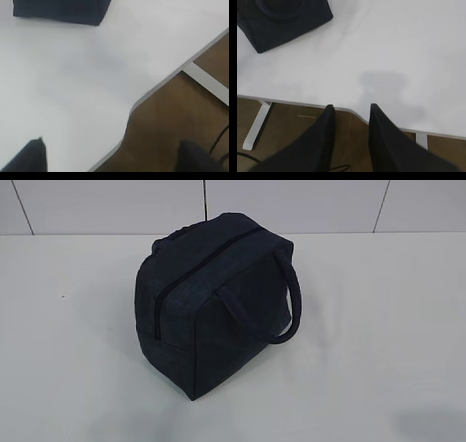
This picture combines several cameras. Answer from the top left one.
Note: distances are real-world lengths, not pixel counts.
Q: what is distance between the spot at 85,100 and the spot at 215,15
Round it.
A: 0.24 meters
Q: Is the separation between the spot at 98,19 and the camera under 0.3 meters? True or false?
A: False
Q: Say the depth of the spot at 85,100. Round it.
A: 0.41 meters
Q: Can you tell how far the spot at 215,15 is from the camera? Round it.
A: 0.51 meters
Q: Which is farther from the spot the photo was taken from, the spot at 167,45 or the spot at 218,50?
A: The spot at 218,50
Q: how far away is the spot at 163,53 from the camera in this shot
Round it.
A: 0.46 meters
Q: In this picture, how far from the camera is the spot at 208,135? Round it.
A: 1.28 meters
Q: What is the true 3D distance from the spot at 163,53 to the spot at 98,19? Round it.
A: 0.10 meters
